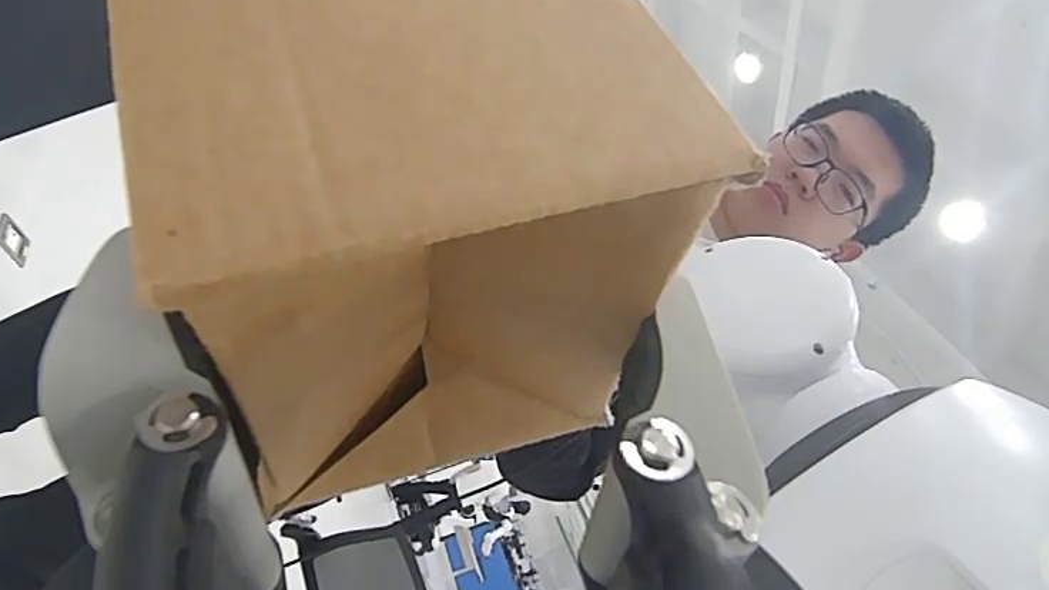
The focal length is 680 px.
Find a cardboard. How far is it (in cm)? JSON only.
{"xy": [421, 190], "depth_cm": 7.9}
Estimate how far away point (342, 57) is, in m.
0.091
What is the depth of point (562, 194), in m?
0.079
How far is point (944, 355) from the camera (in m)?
4.447
